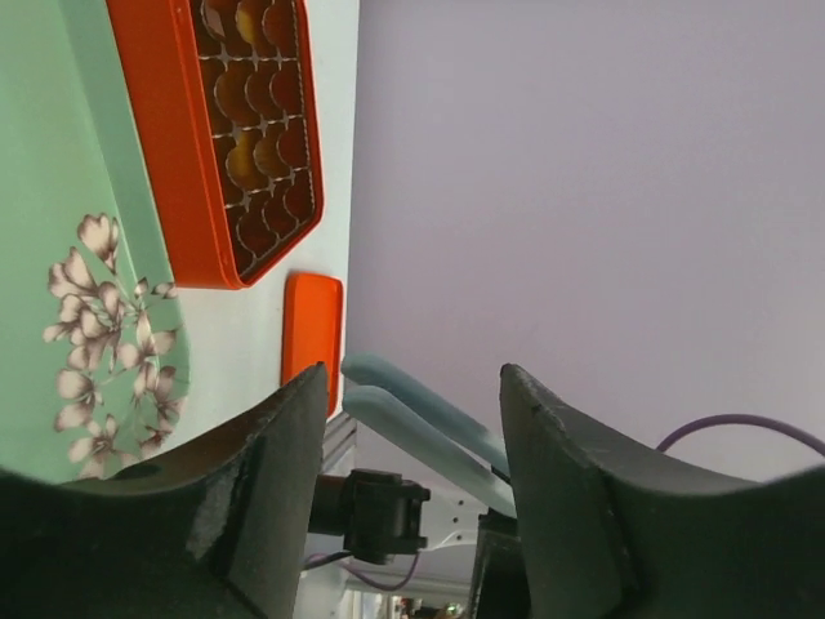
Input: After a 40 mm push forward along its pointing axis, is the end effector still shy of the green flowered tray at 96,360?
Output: yep
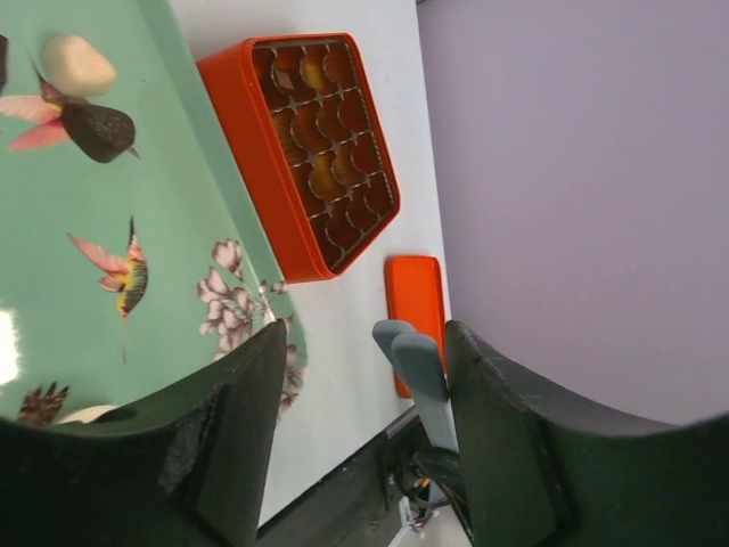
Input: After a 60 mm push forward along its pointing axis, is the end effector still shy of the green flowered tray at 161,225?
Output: yep
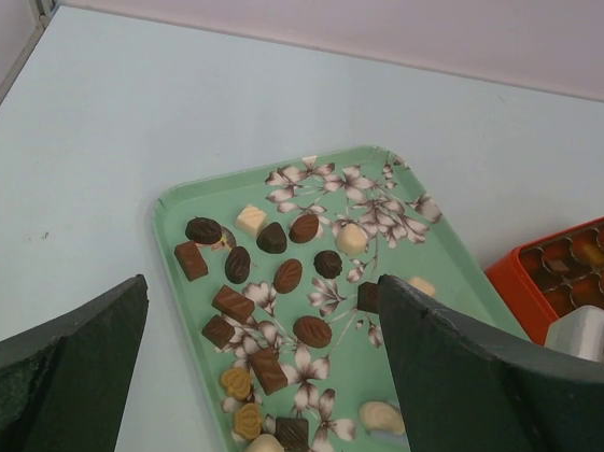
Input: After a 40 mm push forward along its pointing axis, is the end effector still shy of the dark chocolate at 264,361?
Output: yep
